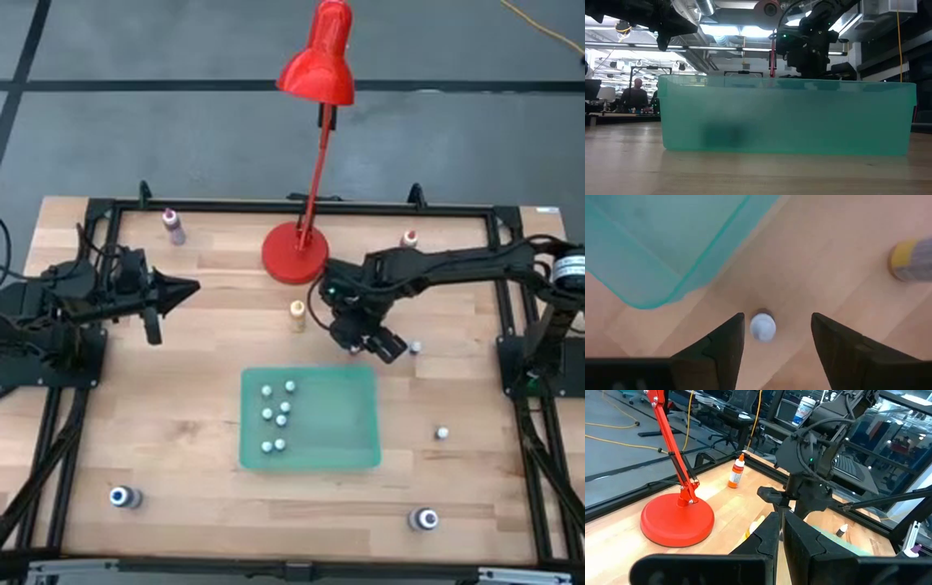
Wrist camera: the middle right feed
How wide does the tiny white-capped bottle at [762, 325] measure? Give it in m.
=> 0.019 meters.
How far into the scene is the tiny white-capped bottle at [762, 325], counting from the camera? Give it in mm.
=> 123 millimeters.
